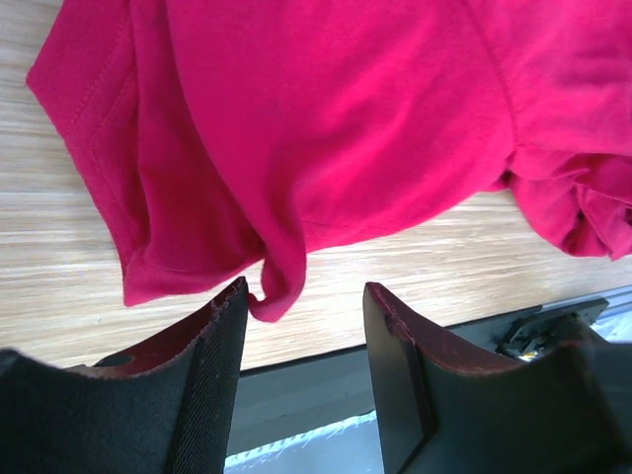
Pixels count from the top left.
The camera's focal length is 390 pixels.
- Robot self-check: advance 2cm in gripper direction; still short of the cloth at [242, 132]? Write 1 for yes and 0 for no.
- 1
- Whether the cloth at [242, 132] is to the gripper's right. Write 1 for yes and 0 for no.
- 0
